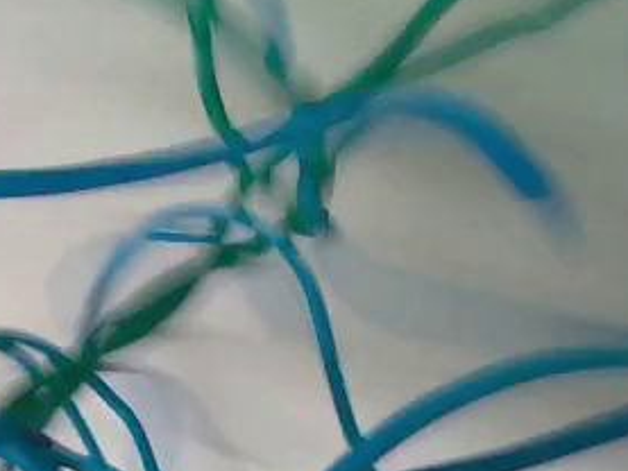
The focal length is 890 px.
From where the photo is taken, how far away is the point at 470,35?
176mm

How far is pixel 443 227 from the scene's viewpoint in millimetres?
173

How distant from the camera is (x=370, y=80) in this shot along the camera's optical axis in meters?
0.181

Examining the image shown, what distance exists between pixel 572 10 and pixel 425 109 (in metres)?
0.030

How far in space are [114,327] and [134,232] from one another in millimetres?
21

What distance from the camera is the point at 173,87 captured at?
0.638ft

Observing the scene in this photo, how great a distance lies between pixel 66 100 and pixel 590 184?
0.114m

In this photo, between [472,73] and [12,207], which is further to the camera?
[12,207]

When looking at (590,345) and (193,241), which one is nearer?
(590,345)

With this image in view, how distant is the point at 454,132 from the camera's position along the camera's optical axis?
0.571ft

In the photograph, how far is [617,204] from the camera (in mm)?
164

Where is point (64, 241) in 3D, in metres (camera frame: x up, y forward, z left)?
(-0.001, 0.199, 0.057)

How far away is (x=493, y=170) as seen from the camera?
0.171 meters

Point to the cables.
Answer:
[30, 424]

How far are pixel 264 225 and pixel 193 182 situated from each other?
0.063ft

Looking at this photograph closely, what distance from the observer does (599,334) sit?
162 millimetres

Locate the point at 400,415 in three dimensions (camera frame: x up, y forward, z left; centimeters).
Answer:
(-3.4, 16.8, -1.6)
